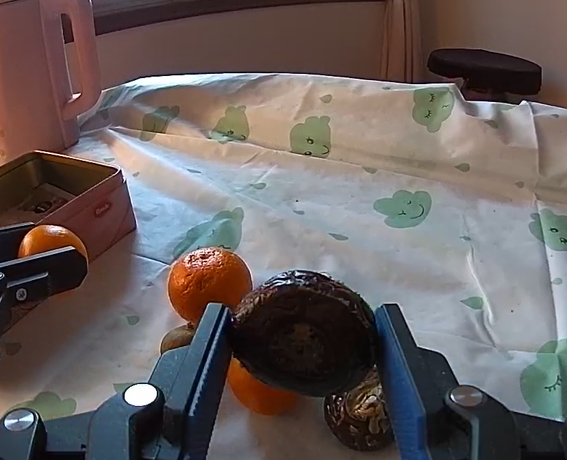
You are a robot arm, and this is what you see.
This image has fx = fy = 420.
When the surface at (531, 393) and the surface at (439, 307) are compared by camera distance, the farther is the surface at (439, 307).
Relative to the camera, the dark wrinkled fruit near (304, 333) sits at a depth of 11 centimetres.
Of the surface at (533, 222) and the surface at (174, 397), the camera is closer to the surface at (174, 397).
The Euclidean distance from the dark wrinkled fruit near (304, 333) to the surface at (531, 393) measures 13 centimetres.
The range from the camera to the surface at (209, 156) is 41 centimetres.
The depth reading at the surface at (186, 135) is 44 centimetres.
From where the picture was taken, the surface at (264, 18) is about 156 centimetres away.
